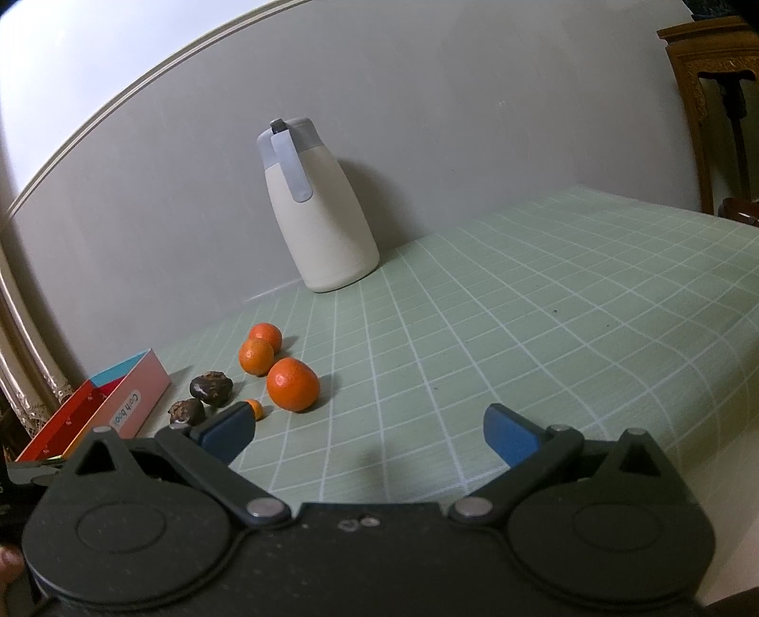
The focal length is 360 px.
- If the cream thermos jug and the small orange fruit @ 291,382 were towed in a line straight toward the camera, would the cream thermos jug be in front?
- No
- Would a camera move just long enough to touch the tiny orange fruit @ 270,332 be too short to touch the small orange fruit @ 291,382?
- No
- If a gripper carried one of them right in front of its camera, which would leave less of the scene visible, the small orange fruit @ 291,382 or the cream thermos jug?
- The cream thermos jug
- Suppose you set the cream thermos jug and the small orange fruit @ 291,382 one over the other. Which one could fully conceal the other beneath it, the small orange fruit @ 291,382 or the cream thermos jug?
- The cream thermos jug
- Cropping slivers off the image's upper edge, which object is lost sooner, the cream thermos jug or the small orange fruit @ 291,382?
- The cream thermos jug
